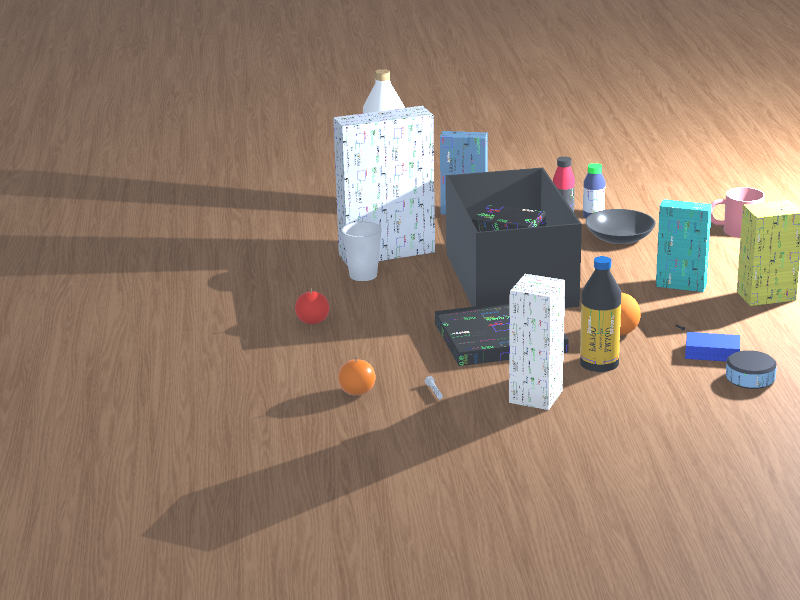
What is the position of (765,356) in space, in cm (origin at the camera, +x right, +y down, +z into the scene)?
(63.4, 9.8, 293.2)

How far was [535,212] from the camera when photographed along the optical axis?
322.5 cm

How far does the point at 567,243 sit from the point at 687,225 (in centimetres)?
24.3

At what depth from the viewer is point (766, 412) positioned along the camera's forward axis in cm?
282.5

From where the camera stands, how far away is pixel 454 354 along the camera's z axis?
3020mm

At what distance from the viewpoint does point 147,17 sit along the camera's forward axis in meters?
5.078

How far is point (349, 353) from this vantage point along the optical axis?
3.053m

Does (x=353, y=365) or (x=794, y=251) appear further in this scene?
(x=794, y=251)

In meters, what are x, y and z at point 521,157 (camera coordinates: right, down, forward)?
(0.283, -0.332, 3.937)

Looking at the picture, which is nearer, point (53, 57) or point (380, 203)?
point (380, 203)

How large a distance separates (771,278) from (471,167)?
0.717 meters

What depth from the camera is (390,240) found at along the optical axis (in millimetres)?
3407

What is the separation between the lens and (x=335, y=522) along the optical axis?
254.9 centimetres

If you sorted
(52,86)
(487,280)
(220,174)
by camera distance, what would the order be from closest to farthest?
(487,280), (220,174), (52,86)

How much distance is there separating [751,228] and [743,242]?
0.051 m

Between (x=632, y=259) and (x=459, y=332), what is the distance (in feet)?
1.695

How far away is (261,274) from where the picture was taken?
3373mm
